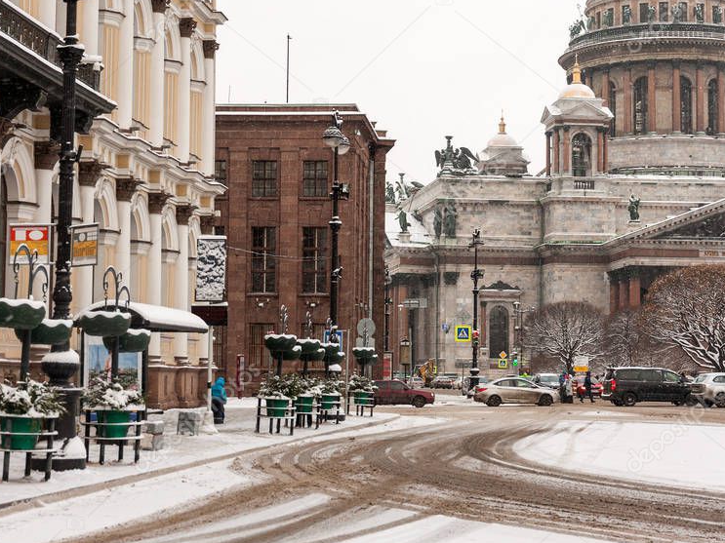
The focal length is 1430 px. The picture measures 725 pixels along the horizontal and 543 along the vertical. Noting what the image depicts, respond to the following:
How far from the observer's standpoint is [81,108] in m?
30.8

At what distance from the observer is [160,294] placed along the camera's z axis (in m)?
42.9

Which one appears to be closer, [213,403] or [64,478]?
[64,478]

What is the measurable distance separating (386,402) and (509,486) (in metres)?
44.7

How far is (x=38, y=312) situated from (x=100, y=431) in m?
2.97

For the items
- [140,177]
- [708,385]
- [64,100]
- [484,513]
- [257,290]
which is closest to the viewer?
[484,513]

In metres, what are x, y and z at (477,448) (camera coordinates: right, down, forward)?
(2.34, 3.60, 28.94)

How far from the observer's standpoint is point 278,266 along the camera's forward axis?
73.7 m

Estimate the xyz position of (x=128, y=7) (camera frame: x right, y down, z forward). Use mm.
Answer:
(-6181, -6981, 37773)

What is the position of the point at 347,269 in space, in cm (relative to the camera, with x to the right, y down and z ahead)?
(-77, -10, 7516)

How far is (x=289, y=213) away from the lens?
73.4 metres

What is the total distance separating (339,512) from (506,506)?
2.17 meters

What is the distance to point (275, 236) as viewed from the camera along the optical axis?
242 feet

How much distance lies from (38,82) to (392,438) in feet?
37.0

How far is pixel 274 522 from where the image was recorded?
50.1 feet

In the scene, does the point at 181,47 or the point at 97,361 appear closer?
the point at 97,361

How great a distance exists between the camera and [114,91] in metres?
37.5

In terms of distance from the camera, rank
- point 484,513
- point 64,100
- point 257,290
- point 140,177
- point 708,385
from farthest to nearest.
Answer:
point 257,290, point 708,385, point 140,177, point 64,100, point 484,513

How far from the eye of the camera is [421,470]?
890 inches

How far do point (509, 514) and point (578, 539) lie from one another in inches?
85.5

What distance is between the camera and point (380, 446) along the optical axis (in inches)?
1155

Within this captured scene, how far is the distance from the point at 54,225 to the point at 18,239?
67 cm

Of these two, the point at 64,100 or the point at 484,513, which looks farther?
the point at 64,100
